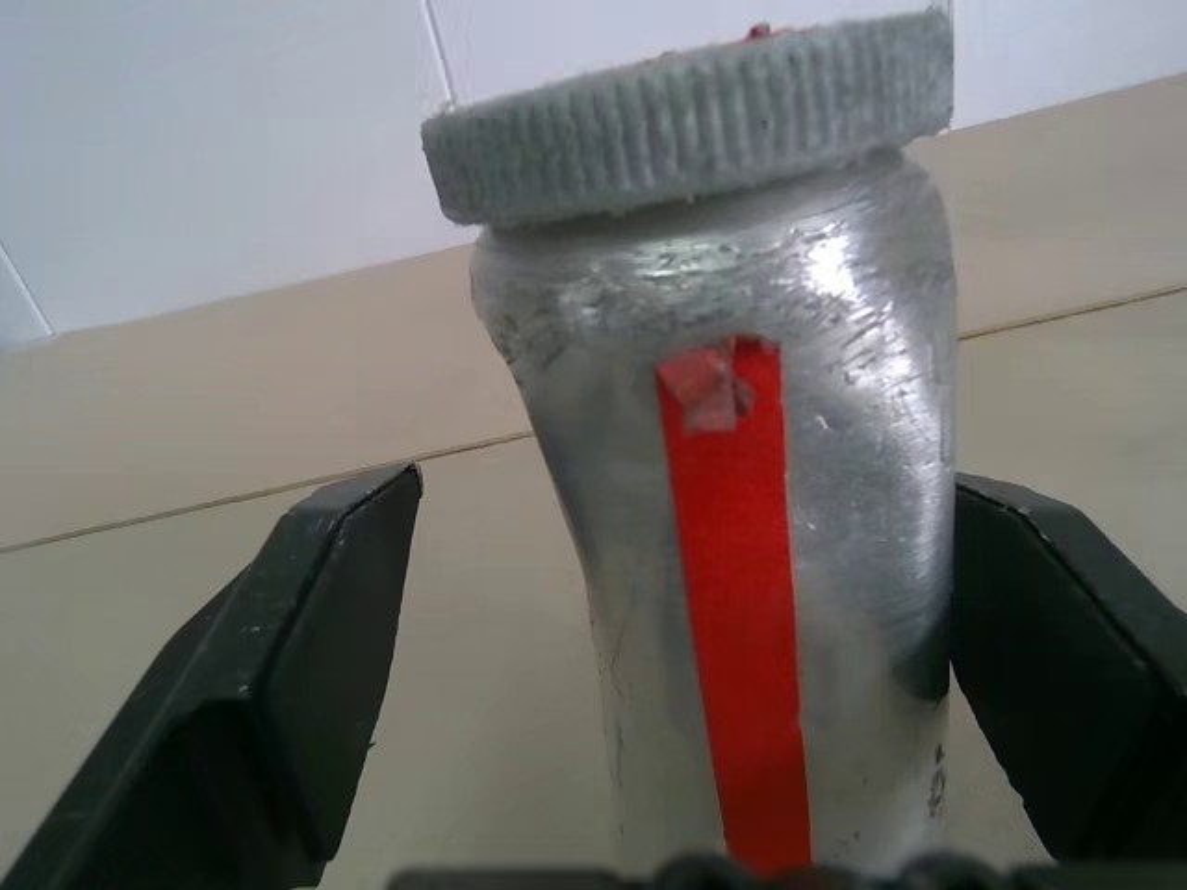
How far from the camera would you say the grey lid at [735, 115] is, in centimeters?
About 5.6 cm.
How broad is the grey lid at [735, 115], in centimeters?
1.1 cm, roughly.
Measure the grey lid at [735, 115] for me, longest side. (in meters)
I'd put the grey lid at [735, 115] at 0.044 m.
